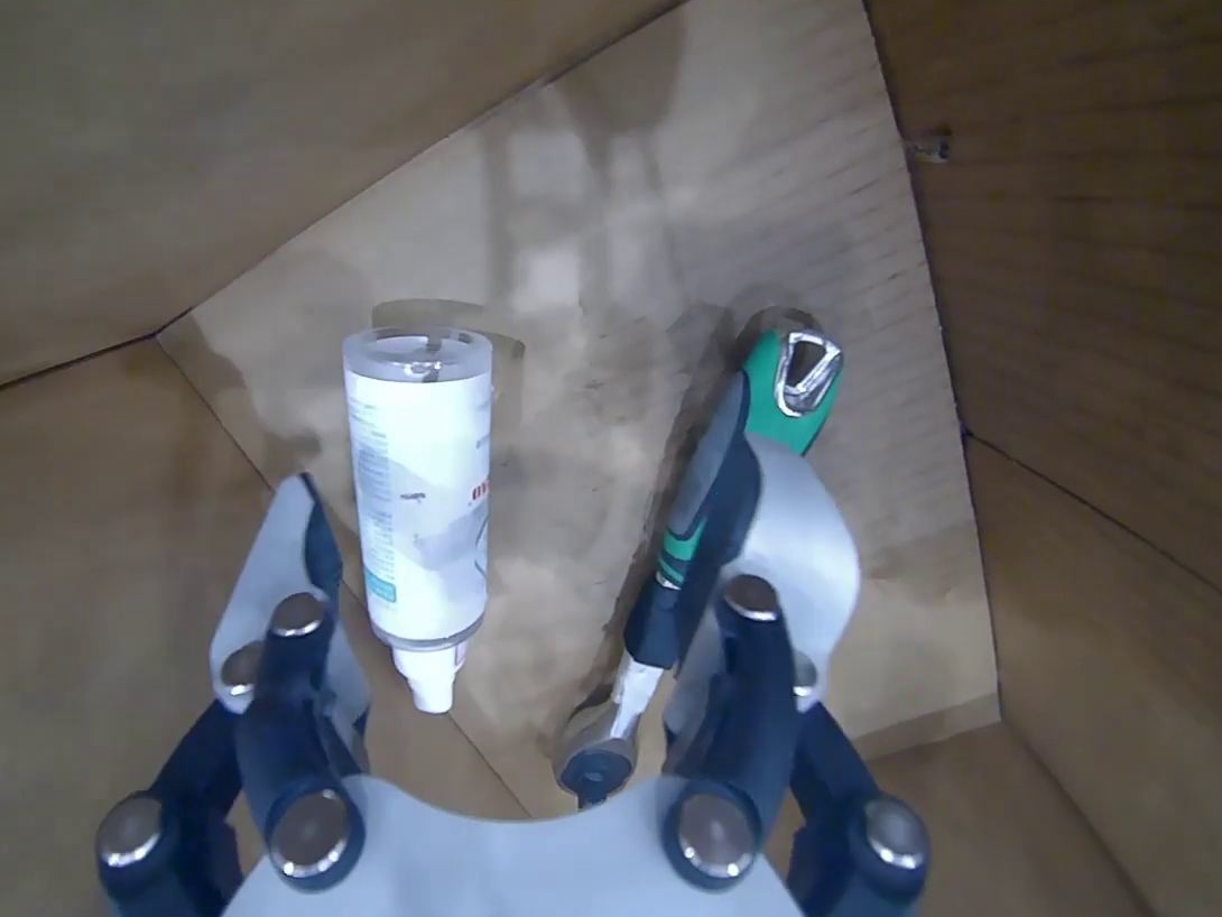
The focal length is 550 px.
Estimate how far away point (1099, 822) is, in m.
0.174
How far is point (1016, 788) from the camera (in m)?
0.203
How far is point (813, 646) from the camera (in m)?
0.081
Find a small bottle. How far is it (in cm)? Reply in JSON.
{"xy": [418, 389], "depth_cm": 13.5}
